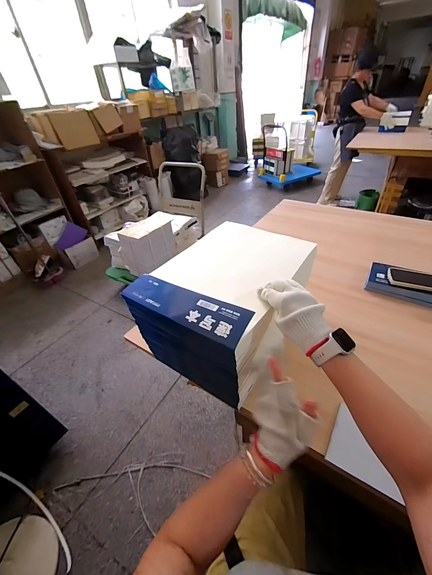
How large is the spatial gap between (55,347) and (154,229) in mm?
1033

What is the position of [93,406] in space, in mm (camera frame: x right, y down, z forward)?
(-649, 633, 1315)

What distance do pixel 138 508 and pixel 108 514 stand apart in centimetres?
12.3

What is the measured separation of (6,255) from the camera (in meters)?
1.96

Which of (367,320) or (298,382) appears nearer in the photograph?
(298,382)

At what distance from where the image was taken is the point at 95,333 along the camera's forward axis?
5.473 ft

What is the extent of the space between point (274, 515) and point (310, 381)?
1.100ft

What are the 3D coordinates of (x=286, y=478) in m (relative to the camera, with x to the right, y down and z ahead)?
(0.189, 0.510, 0.642)

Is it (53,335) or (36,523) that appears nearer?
(36,523)

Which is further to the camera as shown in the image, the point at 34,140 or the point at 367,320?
the point at 34,140

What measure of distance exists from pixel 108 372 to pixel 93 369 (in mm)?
86

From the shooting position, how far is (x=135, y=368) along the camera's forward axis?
1494 millimetres

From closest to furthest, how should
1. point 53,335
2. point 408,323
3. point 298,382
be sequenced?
point 298,382 < point 408,323 < point 53,335

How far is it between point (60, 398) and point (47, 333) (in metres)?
0.56

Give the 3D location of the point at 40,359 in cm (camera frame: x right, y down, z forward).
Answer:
(-110.7, 46.0, 158.5)

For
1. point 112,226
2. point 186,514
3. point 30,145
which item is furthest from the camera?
point 112,226

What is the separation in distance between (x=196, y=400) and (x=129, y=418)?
354 mm

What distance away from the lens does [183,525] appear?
1.072ft

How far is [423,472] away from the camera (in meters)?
0.27

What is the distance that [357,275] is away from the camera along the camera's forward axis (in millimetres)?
857

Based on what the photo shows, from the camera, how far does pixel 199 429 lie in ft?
3.93

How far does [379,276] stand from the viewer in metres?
0.79

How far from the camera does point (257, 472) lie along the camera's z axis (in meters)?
0.34
